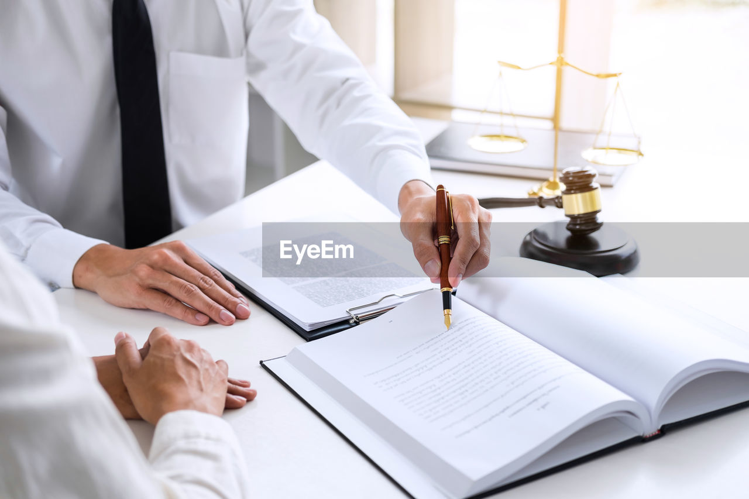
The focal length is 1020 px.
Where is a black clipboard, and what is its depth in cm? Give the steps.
Position in the image: (332, 328)
Endpoints: (224, 276), (453, 292)
Size in pixels = √((453 - 224)² + (292 - 276)²) = 230 px
Real size ≈ 21.3 cm
Depth = focal length · real size / size in pixels = 1020 · 21.3 / 230 = 94.5 cm
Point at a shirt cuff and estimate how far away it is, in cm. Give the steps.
Position in the image: (190, 431)
Endpoints: (154, 433), (232, 429)
Size in pixels = √((232 - 154)² + (433 - 429)²) = 78 px
Real size ≈ 5.8 cm
Depth = focal length · real size / size in pixels = 1020 · 5.8 / 78 = 75.8 cm
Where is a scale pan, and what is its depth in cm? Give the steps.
Position in the image: (497, 143)
Endpoints: (468, 142), (526, 144)
Size in pixels = √((526 - 468)² + (144 - 142)²) = 58 px
Real size ≈ 7.7 cm
Depth = focal length · real size / size in pixels = 1020 · 7.7 / 58 = 135.4 cm
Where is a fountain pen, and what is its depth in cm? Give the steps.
Position in the image: (444, 248)
Endpoints: (441, 184), (447, 328)
Size in pixels = √((447 - 441)² + (328 - 184)²) = 144 px
Real size ≈ 13.8 cm
Depth = focal length · real size / size in pixels = 1020 · 13.8 / 144 = 97.8 cm
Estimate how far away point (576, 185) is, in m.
1.05
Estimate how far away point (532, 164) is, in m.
1.37
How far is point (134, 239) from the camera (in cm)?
124.9
